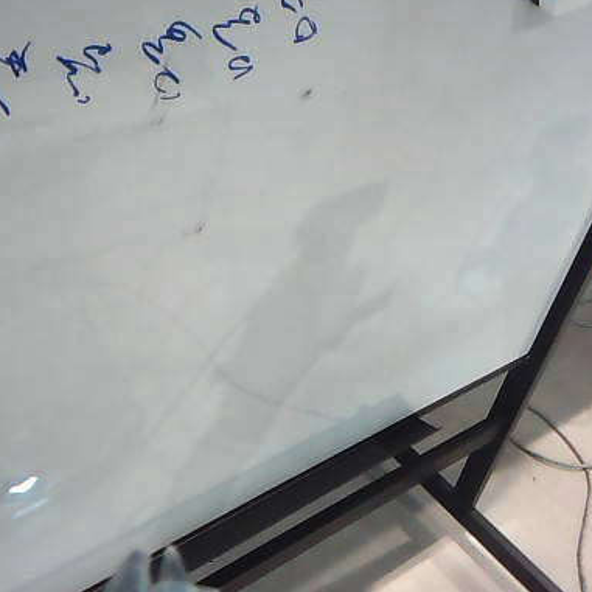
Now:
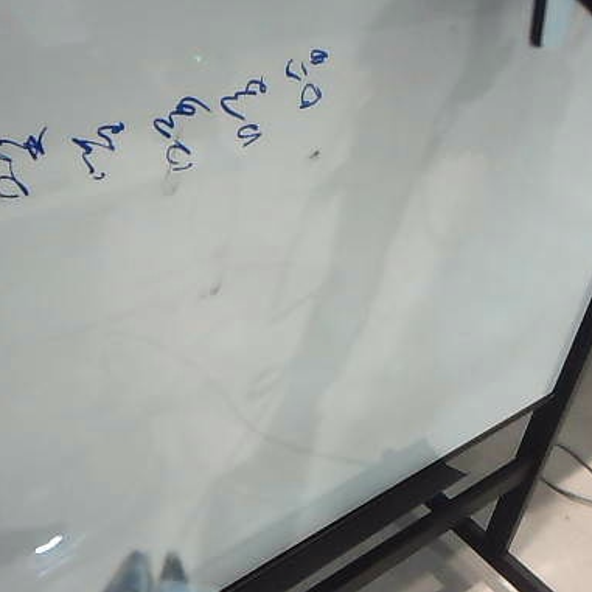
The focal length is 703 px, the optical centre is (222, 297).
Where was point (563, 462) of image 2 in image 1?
[533, 425]
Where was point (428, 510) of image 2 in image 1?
[397, 464]
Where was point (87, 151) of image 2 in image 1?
[72, 72]
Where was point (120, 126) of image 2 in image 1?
[107, 47]
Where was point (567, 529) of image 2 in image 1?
[534, 489]
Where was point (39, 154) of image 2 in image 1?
[22, 71]
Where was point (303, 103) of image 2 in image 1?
[297, 37]
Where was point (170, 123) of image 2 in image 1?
[159, 48]
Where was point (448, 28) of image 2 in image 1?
out of view
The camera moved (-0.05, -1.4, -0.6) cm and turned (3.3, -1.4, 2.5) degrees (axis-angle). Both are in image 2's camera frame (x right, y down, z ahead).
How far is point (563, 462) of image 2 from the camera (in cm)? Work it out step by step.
In image 1: (533, 425)
Lens distortion: small
Without the rotation = (533, 425) rotated by (-3.3, 1.4, -2.5) degrees = (564, 455)
Shift in y = 455 − 462 = -7 px, too small to triangulate
Estimated depth ≈ 153.2 cm
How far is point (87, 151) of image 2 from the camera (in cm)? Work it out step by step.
In image 1: (72, 72)
Lens distortion: small
Without the rotation = (72, 72) rotated by (-3.3, 1.4, -2.5) degrees = (84, 123)
Shift in y = 123 − 151 = -28 px
Pixels from centre = 123 − 297 = -174 px
Depth = (focal length × move down − pixels from centre × move ahead) ÷ shift = (703 × (-1.4) − (-174) × (-0.6)) ÷ (-28) = (-984.2 − 104.4) ÷ (-28) = -1088.6 ÷ (-28) = 38.9 cm
